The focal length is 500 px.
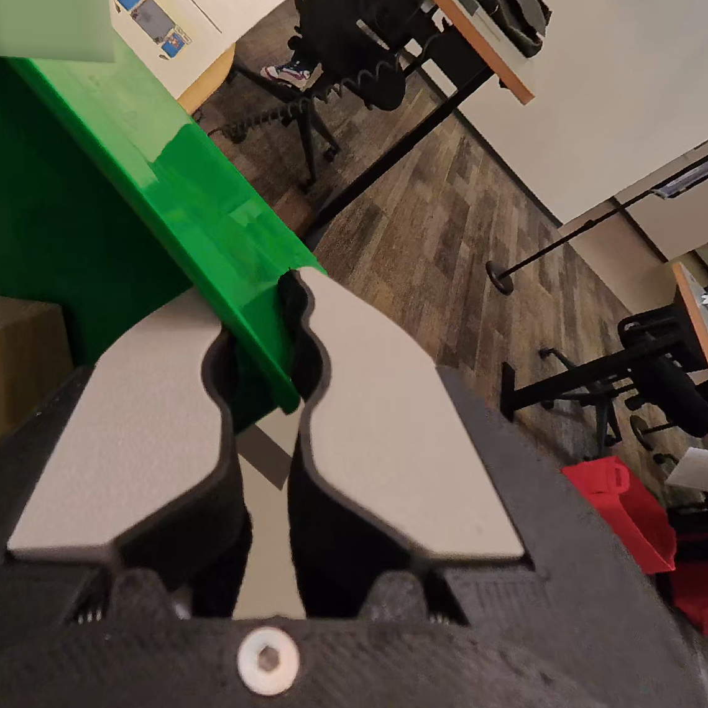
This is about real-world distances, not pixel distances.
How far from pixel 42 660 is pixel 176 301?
73 millimetres

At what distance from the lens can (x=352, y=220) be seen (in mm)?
2406

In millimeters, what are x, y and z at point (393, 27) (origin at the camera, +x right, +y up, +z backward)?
(147, 1346, -2010)

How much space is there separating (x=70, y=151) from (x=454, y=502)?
0.650 ft

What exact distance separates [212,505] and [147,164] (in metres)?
0.080

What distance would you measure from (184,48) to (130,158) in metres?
0.323

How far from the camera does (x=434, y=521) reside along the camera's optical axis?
7.2 cm

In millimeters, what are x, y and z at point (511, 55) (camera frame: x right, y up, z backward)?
(437, 869, -1483)

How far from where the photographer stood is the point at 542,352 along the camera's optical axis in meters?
3.194

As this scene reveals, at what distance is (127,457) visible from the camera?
0.071 m

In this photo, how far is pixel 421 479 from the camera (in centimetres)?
7.7

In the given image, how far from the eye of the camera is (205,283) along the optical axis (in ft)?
0.326

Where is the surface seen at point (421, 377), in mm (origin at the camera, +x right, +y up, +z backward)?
(11, -4, -95)

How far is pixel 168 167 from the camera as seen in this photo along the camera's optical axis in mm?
119

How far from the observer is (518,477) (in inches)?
3.15

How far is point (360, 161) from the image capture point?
9.019 feet
